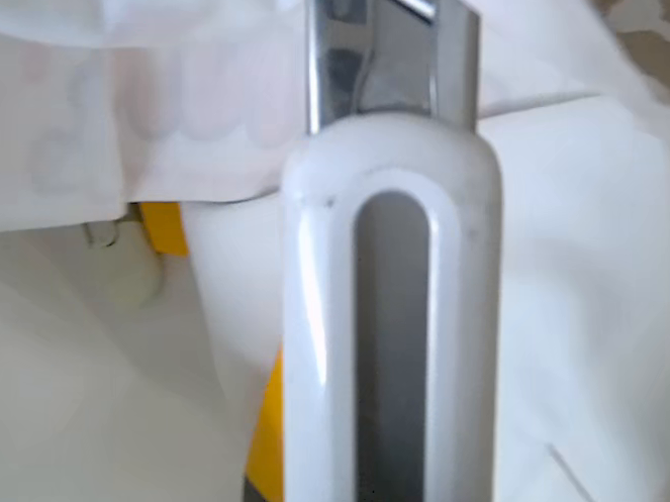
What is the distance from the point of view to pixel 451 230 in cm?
8.1

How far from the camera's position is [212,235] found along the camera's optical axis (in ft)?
0.83

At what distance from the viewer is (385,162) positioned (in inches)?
3.15

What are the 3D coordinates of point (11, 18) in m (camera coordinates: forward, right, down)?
(0.128, -0.060, -0.041)

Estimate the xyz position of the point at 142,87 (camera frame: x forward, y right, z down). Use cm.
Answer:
(19.5, -5.4, -4.4)

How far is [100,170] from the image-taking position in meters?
0.19

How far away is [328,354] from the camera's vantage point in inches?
3.29

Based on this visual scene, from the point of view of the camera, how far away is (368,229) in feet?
0.27

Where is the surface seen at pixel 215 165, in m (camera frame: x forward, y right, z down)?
(0.223, -0.038, -0.027)

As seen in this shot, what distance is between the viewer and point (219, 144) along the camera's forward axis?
0.719ft

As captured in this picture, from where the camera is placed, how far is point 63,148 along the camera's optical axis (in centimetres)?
17.8

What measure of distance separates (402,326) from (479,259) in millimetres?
12

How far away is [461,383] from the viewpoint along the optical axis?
0.08m
